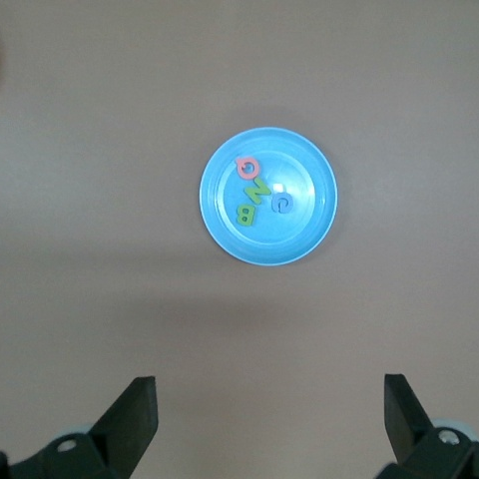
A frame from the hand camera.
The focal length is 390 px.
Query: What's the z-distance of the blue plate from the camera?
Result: It's 57.1 cm away.
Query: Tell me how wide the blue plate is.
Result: Around 19.8 cm, I'd say.
